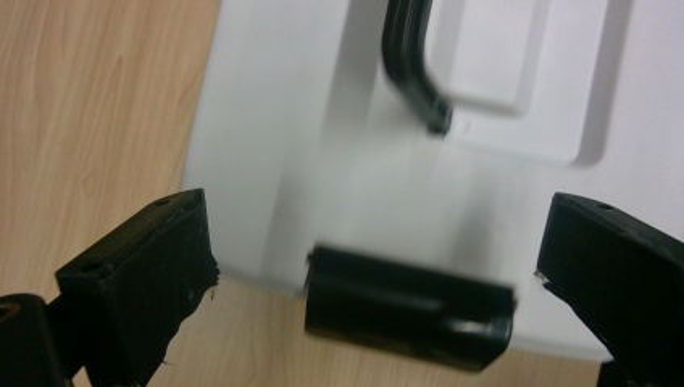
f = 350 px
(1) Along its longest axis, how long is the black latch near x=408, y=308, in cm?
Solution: 6.7 centimetres.
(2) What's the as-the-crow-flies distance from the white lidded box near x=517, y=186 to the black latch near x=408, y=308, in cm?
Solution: 5.6 centimetres.
